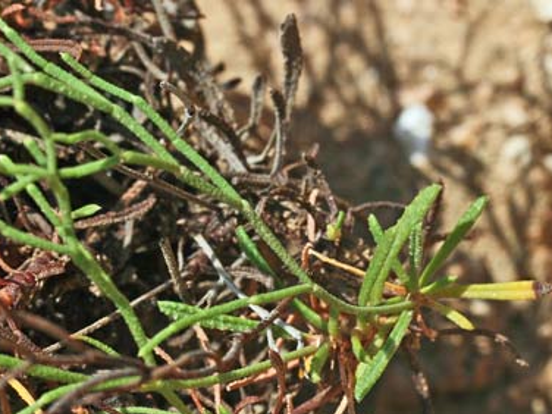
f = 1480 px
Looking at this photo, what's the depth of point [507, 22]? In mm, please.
Approx. 288 mm

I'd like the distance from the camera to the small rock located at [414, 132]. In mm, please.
Approx. 287 mm

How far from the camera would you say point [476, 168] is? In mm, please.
Approx. 287 mm

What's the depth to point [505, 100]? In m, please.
Approx. 0.287 m

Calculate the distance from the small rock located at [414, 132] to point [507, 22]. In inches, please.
Approx. 1.1 in

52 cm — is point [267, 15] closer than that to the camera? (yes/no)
Yes

